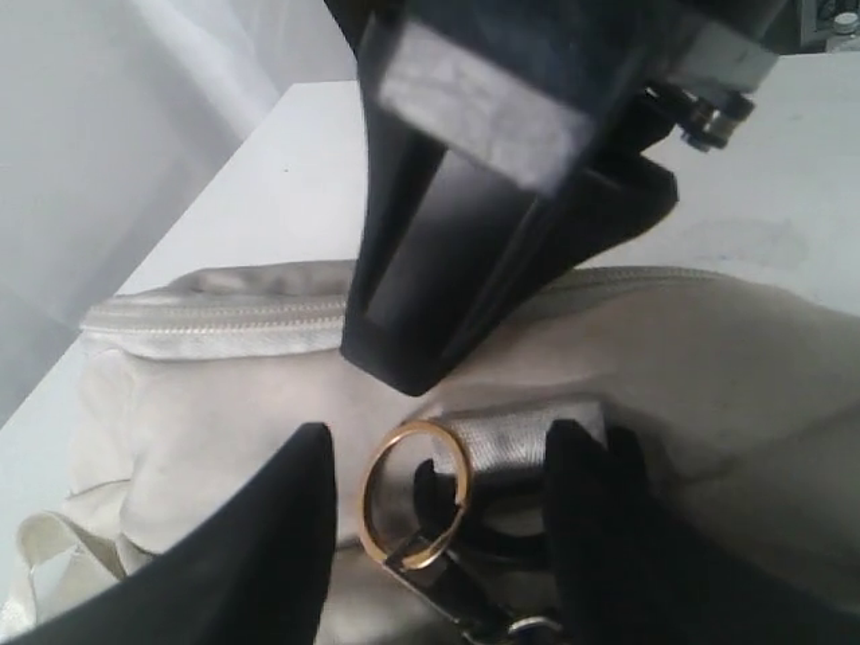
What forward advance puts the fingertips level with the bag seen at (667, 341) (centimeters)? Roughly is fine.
2 centimeters
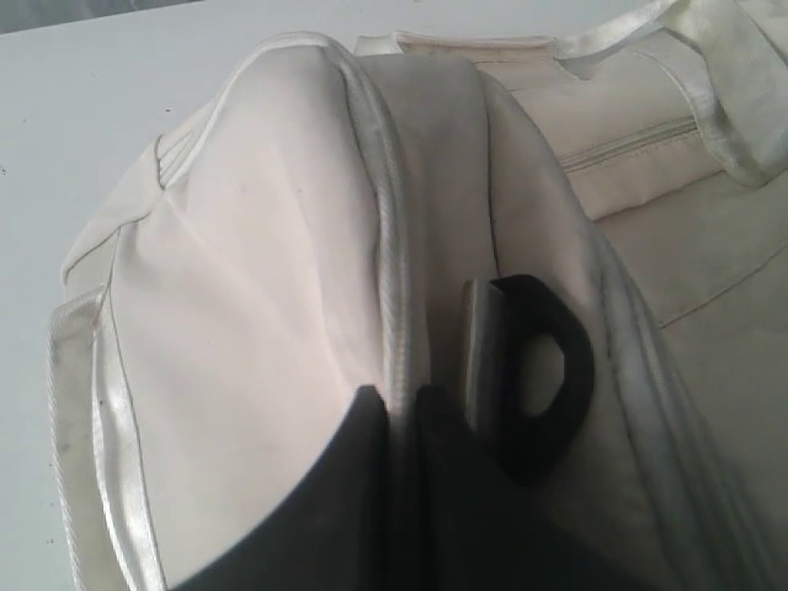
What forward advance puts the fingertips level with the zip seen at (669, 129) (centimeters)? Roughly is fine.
25 centimeters
